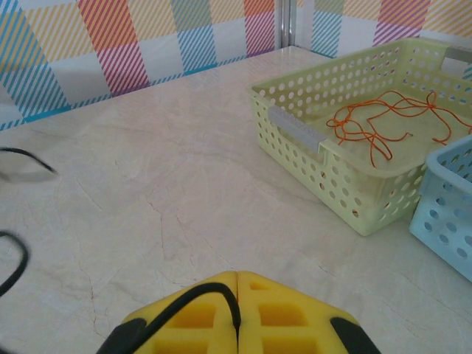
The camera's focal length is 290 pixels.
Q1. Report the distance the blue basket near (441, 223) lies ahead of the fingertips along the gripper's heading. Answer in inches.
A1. about 4.6 in

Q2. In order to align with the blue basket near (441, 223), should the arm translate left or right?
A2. right

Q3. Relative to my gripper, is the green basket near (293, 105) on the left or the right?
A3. right

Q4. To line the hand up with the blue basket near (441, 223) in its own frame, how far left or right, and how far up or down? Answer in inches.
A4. right 6.3 in / down 2.3 in

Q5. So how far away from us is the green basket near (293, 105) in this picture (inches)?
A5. about 15.5 in

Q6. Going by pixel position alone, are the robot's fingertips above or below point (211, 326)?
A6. above

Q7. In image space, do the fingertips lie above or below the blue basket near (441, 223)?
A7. below

